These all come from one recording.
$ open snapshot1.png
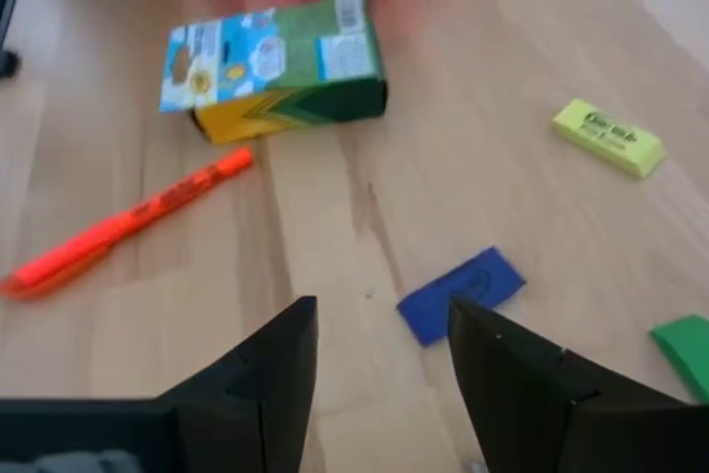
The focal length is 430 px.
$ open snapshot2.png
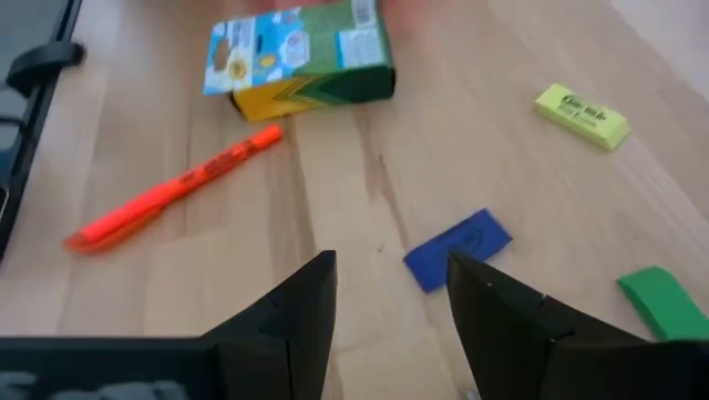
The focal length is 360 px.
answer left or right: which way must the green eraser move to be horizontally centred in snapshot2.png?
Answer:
left
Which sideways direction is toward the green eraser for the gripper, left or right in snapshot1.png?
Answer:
right
